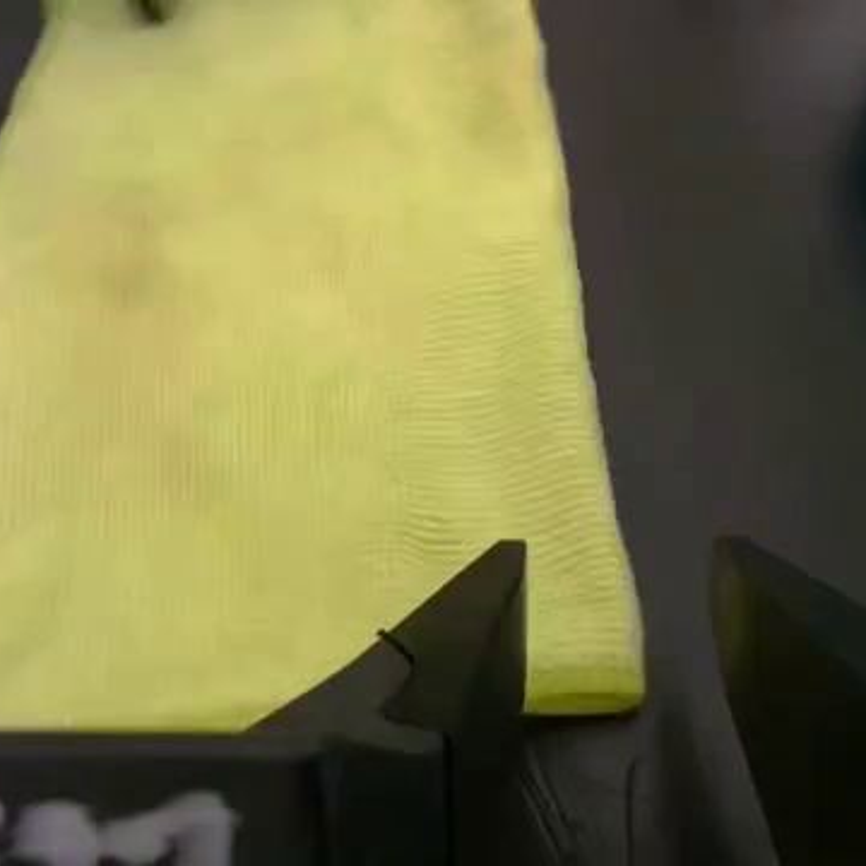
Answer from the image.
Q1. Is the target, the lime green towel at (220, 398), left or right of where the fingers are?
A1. My answer: left.

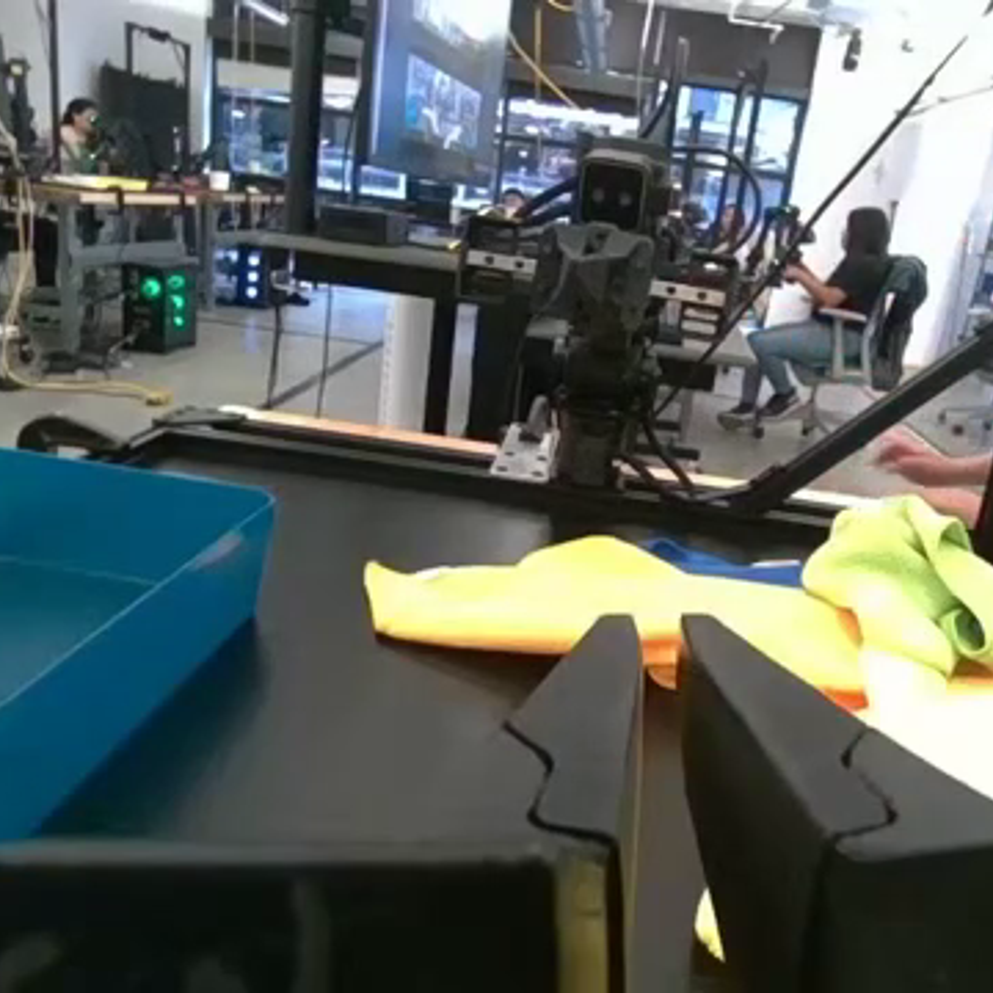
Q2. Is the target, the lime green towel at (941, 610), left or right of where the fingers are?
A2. My answer: right.

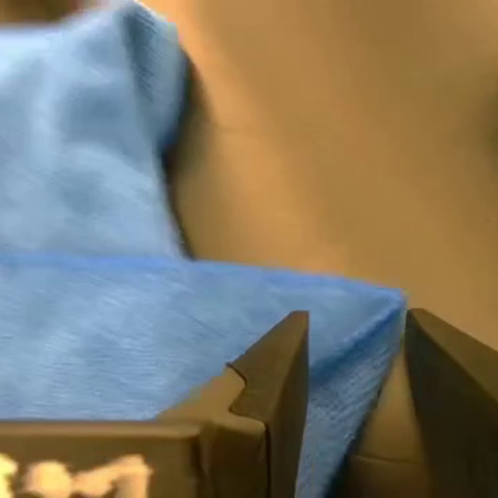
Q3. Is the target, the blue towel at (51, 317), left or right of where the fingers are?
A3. My answer: left.

